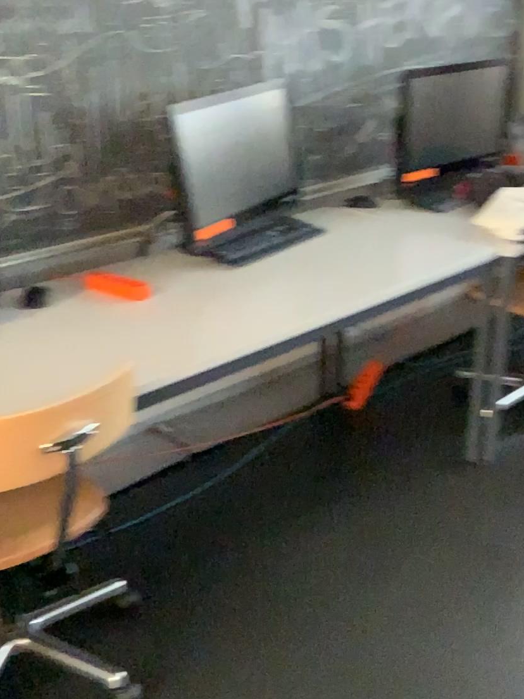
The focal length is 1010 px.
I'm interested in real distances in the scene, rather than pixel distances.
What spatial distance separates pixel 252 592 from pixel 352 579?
27cm

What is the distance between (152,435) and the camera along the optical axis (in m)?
3.39

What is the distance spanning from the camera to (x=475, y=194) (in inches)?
131

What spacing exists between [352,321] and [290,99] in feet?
3.34

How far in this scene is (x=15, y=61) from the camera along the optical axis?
2554 mm

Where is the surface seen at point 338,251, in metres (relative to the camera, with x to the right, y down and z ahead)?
(0.22, -0.29, 2.95)

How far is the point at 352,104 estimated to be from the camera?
3.48 m

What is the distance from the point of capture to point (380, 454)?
3.31 metres

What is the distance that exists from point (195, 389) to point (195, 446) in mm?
1197

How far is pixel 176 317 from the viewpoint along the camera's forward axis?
2458mm

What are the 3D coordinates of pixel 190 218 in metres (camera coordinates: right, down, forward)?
(-0.19, -0.36, 2.79)

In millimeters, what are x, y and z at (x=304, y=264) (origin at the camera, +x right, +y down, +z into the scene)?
(120, -236, 2835)

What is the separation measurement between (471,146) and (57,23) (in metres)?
1.56

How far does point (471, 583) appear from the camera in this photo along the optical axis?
8.70ft

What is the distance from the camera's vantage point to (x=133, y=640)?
2.45 metres

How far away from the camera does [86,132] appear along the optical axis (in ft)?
9.07
